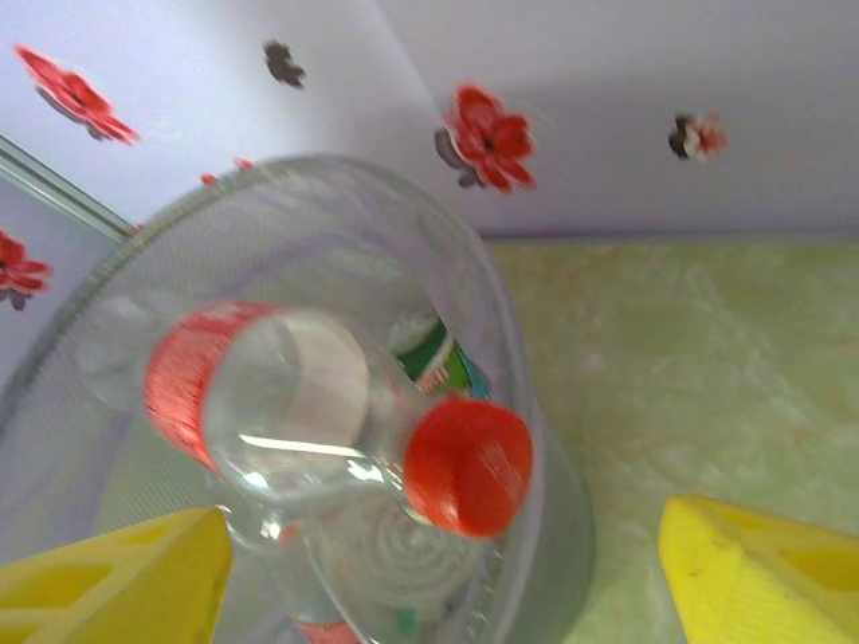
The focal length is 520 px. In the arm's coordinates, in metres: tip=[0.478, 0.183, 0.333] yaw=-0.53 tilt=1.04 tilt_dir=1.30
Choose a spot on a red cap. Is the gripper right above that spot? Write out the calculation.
Red cap: pixel (470, 452)
Where the gripper would land: (495, 548)
Gap right in the image ≈ 0.002 m
Gap up in the image ≈ 0.017 m
Image right, in the arm's axes = (cos(yaw), sin(yaw)) = (cos(-0.53), sin(-0.53)) = (0.863, -0.506)
Image up, in the arm's axes = (-sin(yaw), cos(yaw)) = (0.506, 0.863)
Move = gap right × image right + gap up × image up = 0.002 × (0.863, -0.506) + 0.017 × (0.506, 0.863) = (0.010, 0.014) m
New position = tip + move = (0.478, 0.183) + (0.010, 0.014) = (0.488, 0.197) m
Distance to move = √(0.010² + 0.014²) = 0.017 m
Lined up (within 0.02 m)? 0.017 < 0.02, so yes
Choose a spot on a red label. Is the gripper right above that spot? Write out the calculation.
Red label: pixel (189, 354)
Where the gripper would land: (495, 548)
Gap right in the image ≈ -0.090 m
Gap up in the image ≈ 0.060 m
Image right, in the arm's axes = (cos(yaw), sin(yaw)) = (cos(-0.53), sin(-0.53)) = (0.863, -0.506)
Image up, in the arm's axes = (-sin(yaw), cos(yaw)) = (0.506, 0.863)
Move = gap right × image right + gap up × image up = -0.090 × (0.863, -0.506) + 0.060 × (0.506, 0.863) = (-0.047, 0.097) m
New position = tip + move = (0.478, 0.183) + (-0.047, 0.097) = (0.431, 0.280) m
Distance to move = √((-0.047)² + 0.097²) = 0.108 m
Lined up (within 0.02 m)? 0.108 ≥ 0.02, so no
